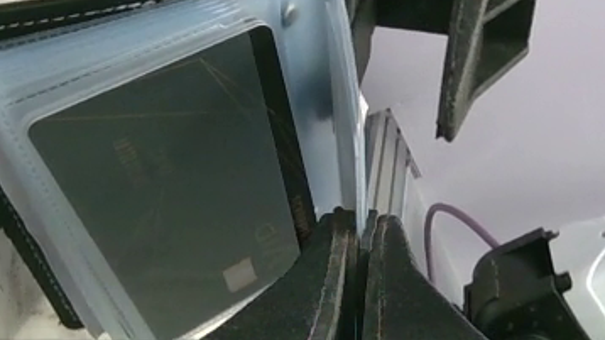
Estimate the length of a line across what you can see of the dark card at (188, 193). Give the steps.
Physical size ≈ 5.4 cm
Edges: (90, 235), (297, 149)
Apparent size = √((297 - 90)² + (235 - 149)²) = 224 px
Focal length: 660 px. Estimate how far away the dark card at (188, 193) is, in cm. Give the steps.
Depth = focal length · physical size / apparent size = 660 · 5.4 / 224 = 15.9 cm
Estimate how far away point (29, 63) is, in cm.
13.8
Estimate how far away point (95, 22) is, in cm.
13.9
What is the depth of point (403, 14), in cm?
24.5
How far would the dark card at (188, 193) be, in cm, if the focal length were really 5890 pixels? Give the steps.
Depth = focal length · physical size / apparent size = 5890 · 5.4 / 224 = 142.0 cm
